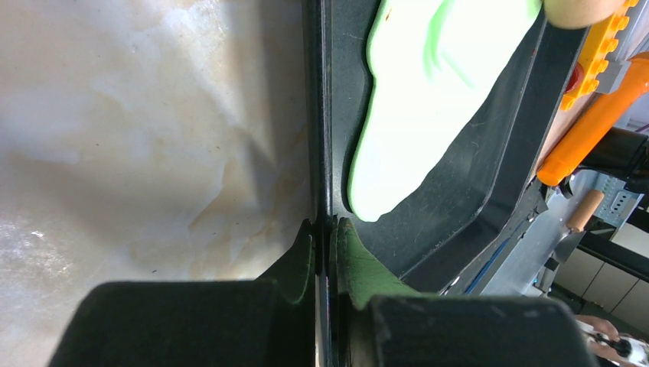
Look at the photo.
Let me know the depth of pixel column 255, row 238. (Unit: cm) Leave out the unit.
13.9
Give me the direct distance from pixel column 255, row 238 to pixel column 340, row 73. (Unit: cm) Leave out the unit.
7.6
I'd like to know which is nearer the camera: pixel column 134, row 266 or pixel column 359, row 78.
pixel column 134, row 266
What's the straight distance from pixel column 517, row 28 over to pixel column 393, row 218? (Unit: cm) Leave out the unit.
13.5
